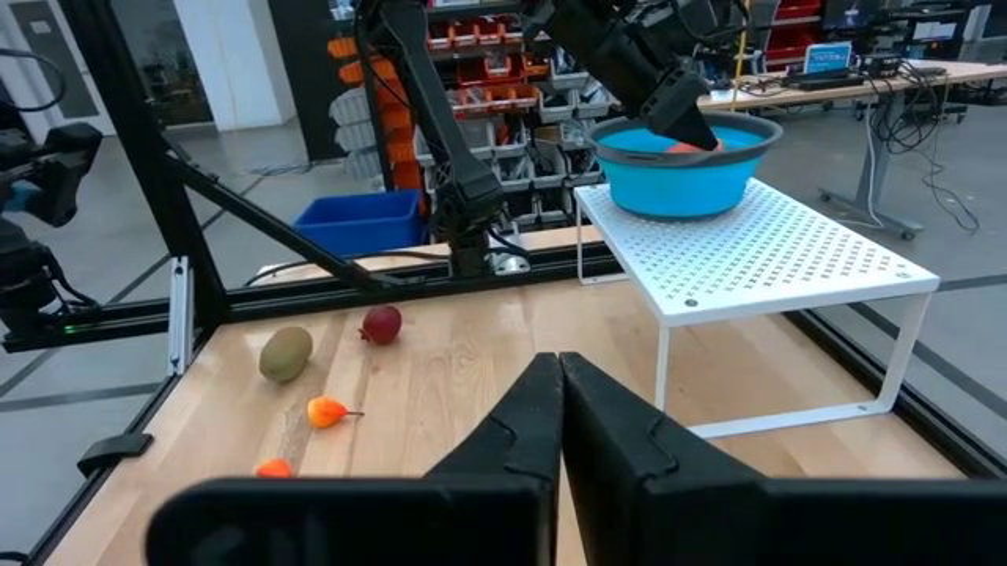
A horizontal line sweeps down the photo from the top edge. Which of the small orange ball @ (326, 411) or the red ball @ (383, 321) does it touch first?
the red ball
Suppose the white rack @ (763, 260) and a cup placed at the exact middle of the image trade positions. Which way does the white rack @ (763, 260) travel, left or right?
left
